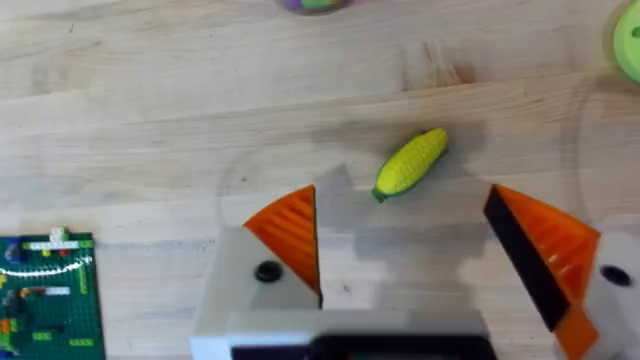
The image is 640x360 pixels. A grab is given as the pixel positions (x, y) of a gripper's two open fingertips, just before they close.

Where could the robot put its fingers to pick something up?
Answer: [[389, 143], [427, 187]]

